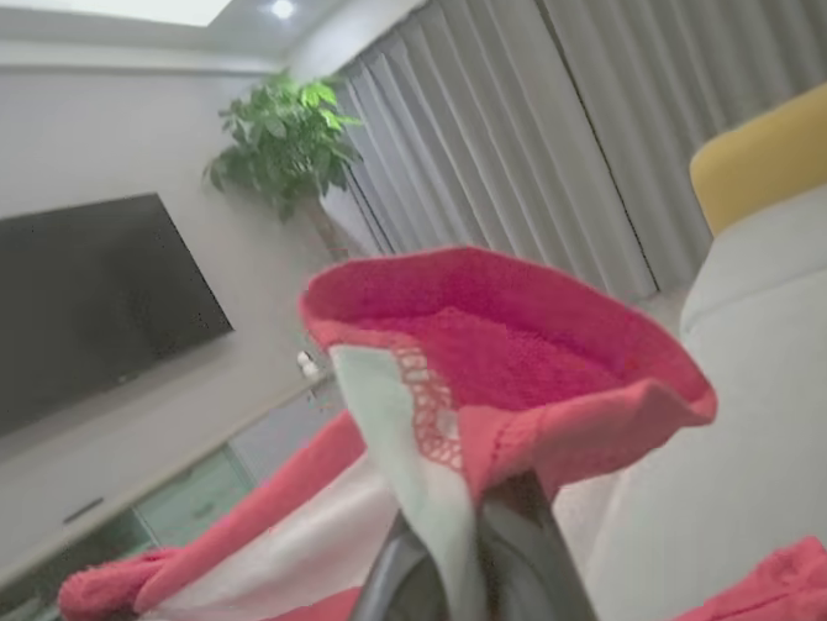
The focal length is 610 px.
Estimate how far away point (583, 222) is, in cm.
355.7
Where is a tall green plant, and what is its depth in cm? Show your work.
Position in the image: (288, 156)
Endpoints: (213, 183), (342, 114)
Apparent span = sqrt((342 - 213)^2 + (183 - 114)^2) = 146 px
True span: about 78.5 cm
Depth = focal length * true span / apparent span = 610 * 78.5 / 146 = 328.0 cm
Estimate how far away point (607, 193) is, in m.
3.442
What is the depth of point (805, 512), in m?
0.557
